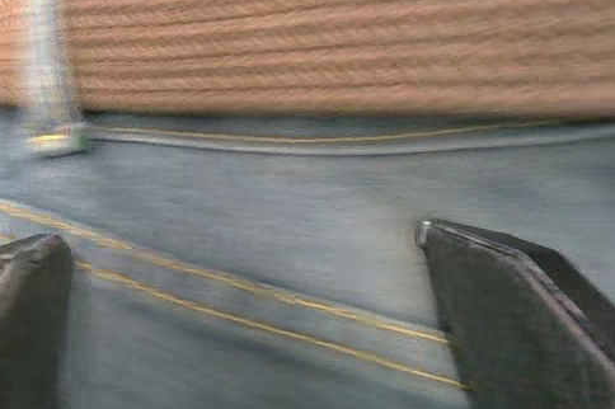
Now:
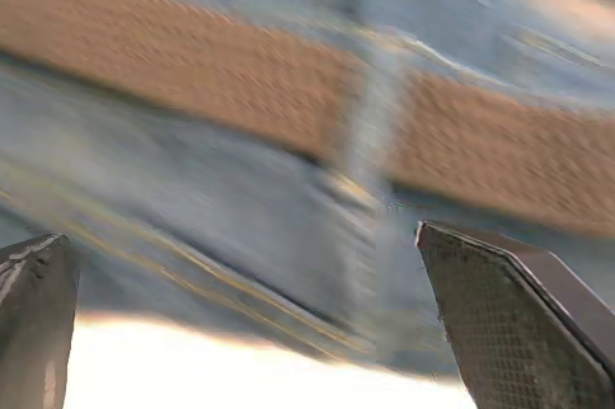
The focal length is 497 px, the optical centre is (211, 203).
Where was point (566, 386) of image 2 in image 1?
on the gripper
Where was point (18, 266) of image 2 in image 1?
on the gripper
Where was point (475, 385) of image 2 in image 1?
on the gripper
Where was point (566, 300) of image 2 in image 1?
on the gripper
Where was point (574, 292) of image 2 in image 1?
on the gripper
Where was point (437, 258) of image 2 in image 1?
on the gripper
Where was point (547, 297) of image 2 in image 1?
on the gripper
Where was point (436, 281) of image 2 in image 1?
on the gripper
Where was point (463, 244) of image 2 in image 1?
on the gripper
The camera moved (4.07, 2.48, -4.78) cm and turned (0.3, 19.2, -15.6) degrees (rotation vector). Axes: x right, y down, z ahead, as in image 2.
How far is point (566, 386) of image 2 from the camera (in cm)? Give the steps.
In image 1: it moves with the camera, so can't triangulate
Estimated depth ≈ 6.1 cm
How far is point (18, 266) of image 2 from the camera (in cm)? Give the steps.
In image 1: it moves with the camera, so can't triangulate
Estimated depth ≈ 7.1 cm
